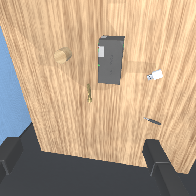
A straight line from the USB stick at <155, 75> to the cylinder at <62, 55> would be 21 cm long.
Seen from the camera, of the plug at <153, 121> and the USB stick at <155, 75> the further one is the plug.
distance from the spot at pixel <177, 95> to the box at <110, 59> is roughly 19 cm
From the look of it, the box at <110, 59> is 28 cm from the camera.
The distance between the lens and the cylinder at <62, 55> is 32 cm.
